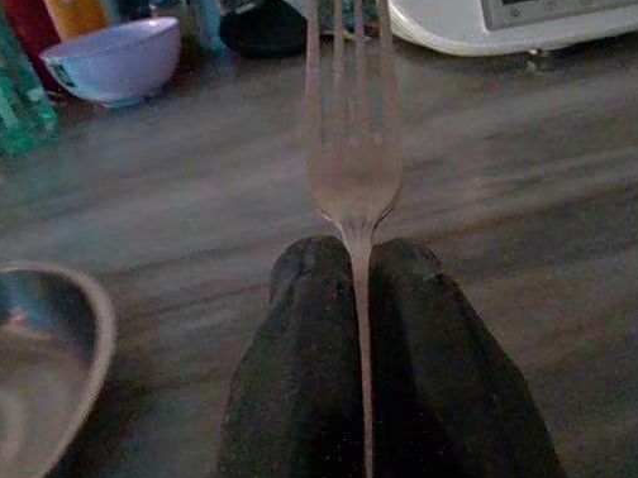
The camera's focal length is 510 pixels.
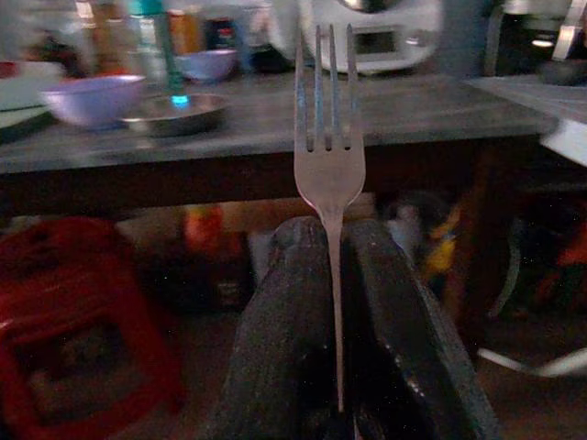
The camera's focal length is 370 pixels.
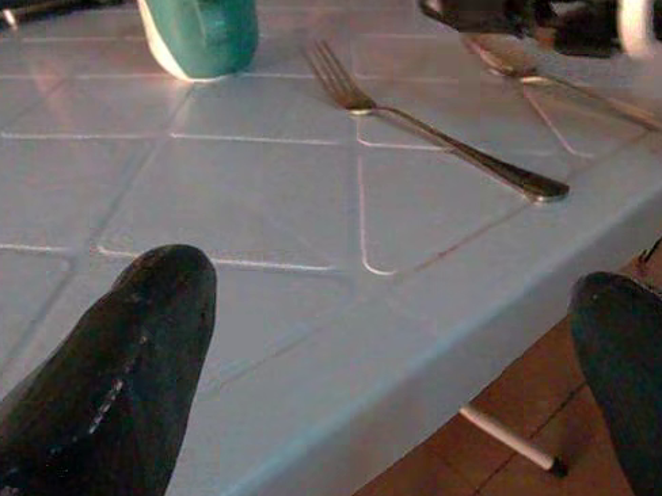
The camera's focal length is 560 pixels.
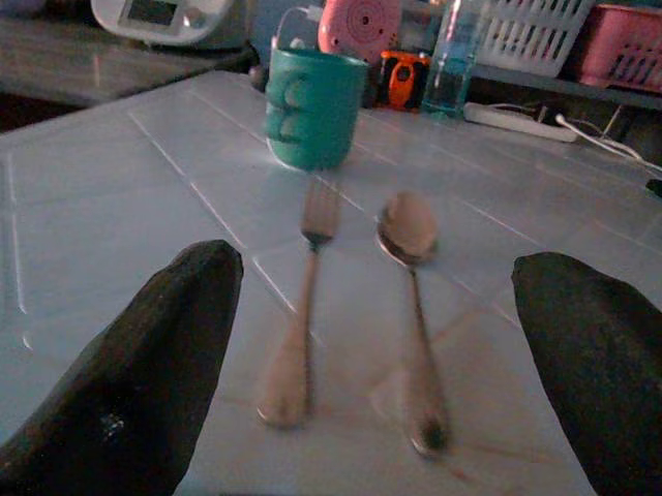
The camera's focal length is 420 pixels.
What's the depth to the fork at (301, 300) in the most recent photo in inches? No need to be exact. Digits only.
8
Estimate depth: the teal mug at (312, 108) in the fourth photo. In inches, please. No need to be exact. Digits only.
13
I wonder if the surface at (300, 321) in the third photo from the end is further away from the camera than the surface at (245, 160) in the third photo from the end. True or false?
false
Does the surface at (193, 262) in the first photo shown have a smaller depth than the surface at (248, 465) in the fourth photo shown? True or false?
false
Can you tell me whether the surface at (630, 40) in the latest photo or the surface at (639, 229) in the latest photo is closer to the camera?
surface at (639, 229) in the latest photo
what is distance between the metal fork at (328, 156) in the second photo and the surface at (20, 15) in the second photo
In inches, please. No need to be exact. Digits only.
50
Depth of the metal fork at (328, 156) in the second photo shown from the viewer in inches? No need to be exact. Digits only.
4
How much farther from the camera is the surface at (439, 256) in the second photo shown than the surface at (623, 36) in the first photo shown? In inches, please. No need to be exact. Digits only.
21
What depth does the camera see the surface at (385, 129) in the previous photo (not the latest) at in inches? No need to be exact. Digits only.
12
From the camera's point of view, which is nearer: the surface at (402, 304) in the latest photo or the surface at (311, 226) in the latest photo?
surface at (402, 304) in the latest photo
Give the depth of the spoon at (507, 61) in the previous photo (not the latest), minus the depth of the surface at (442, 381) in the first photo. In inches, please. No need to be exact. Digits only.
12
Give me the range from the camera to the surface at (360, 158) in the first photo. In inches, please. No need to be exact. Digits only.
5
